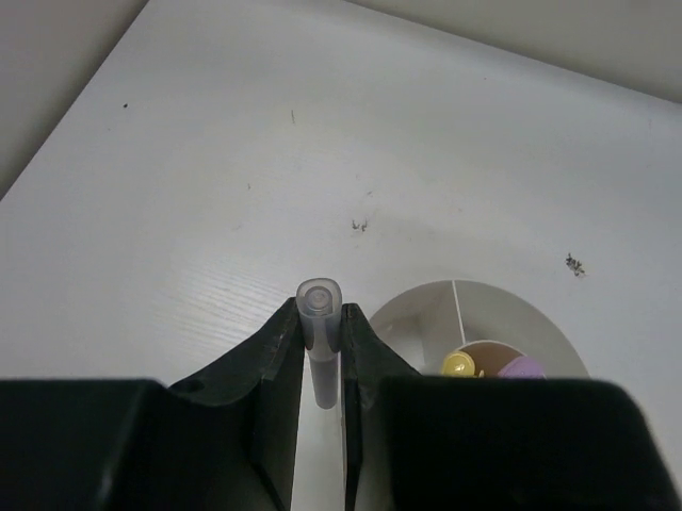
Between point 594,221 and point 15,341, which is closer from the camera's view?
point 15,341

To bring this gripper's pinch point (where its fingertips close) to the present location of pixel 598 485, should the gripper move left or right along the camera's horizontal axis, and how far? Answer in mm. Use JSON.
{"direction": "right", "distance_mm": 24}

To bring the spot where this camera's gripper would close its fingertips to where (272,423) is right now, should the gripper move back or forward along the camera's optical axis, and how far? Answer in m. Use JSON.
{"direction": "back", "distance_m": 0.070}

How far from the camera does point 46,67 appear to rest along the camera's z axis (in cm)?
37.1

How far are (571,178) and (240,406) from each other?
1.464 feet

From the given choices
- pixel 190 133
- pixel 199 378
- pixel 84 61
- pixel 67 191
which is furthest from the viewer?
pixel 84 61

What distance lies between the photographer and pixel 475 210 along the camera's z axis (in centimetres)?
38.3

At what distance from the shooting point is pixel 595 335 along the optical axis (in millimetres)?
346

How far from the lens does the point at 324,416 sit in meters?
0.295

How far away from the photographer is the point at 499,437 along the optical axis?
3.1cm

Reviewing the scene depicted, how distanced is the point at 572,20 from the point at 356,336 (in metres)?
0.504

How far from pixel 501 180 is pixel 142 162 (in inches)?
13.07

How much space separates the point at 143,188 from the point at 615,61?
522 mm

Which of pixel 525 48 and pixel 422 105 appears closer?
pixel 422 105

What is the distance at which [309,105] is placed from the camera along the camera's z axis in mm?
411

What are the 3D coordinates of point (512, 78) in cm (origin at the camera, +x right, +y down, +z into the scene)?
(19.6, -20.5, 46.1)

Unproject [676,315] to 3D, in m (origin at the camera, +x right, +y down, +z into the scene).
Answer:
(0.299, 0.047, 0.362)

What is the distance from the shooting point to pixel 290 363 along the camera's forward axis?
0.104 meters

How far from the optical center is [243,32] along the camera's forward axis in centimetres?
44.3

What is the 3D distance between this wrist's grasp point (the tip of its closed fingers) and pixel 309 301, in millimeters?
24

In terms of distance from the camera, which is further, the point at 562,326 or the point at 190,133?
the point at 190,133

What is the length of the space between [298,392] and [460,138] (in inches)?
14.15

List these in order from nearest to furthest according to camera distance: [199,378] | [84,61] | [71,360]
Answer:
[199,378] < [71,360] < [84,61]

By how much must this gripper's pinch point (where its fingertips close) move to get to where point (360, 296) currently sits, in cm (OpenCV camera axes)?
(2.5, 1.1, 18.6)

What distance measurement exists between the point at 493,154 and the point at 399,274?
170mm

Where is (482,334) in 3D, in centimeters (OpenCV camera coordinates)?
(9.7, 4.9, 27.8)

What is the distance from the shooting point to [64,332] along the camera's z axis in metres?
0.298
